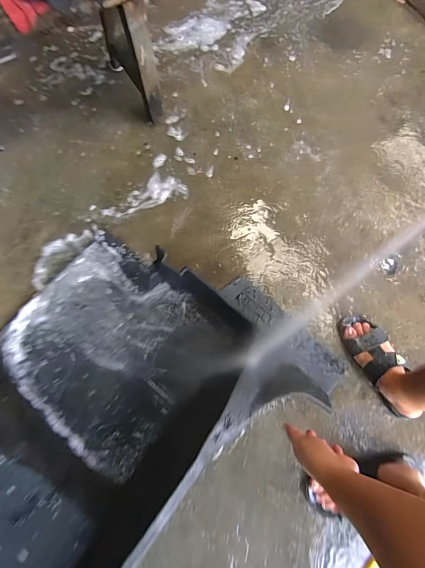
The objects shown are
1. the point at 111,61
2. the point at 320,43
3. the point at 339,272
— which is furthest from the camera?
the point at 320,43

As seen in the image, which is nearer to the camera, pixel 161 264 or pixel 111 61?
pixel 161 264

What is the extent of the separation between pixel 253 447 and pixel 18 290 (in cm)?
75.8

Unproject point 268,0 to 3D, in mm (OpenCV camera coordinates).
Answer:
(237, -1215, 1281)

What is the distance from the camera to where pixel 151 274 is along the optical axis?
3.139 feet

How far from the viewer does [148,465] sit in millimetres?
872

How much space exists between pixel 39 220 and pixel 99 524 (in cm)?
79.1

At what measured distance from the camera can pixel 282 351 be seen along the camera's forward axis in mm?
854

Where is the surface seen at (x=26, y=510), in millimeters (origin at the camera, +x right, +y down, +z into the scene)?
(-392, 463, 753)

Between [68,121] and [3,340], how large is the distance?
740mm

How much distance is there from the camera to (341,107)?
3.828 feet

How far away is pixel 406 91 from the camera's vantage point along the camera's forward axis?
1.217 m

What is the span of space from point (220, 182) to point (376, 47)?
0.924 metres

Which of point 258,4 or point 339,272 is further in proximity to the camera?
point 258,4

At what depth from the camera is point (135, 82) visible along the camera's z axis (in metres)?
0.979

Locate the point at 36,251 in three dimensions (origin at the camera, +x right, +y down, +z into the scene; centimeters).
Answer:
(-52.7, -10.4, 97.0)

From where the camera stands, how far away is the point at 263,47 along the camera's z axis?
120.9cm

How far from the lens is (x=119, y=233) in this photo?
3.268ft

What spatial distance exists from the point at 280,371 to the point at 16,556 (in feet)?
2.194

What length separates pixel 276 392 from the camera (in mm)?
816

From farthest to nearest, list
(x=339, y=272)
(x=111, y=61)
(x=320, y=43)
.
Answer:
(x=320, y=43)
(x=111, y=61)
(x=339, y=272)

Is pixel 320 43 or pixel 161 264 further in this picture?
pixel 320 43

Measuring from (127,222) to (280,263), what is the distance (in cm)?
48.2
